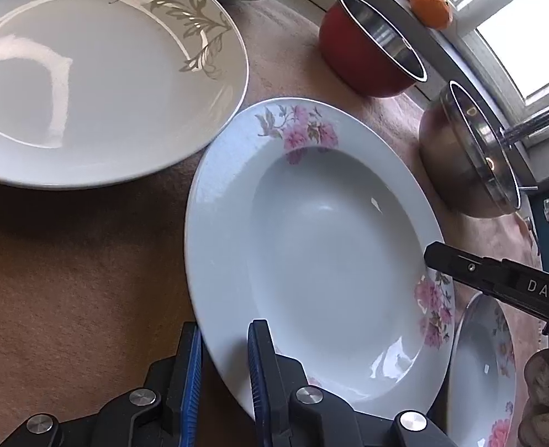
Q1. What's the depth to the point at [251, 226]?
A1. about 15.1 centimeters

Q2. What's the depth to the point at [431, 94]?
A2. about 51.9 centimeters

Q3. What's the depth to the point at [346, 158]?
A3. about 20.5 centimeters

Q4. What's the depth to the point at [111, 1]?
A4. about 16.4 centimeters

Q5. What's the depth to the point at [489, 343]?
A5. about 27.3 centimeters

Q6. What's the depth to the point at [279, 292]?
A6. about 15.9 centimeters

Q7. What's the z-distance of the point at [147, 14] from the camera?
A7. about 17.6 centimeters

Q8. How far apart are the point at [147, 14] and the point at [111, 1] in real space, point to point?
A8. about 2.7 centimeters

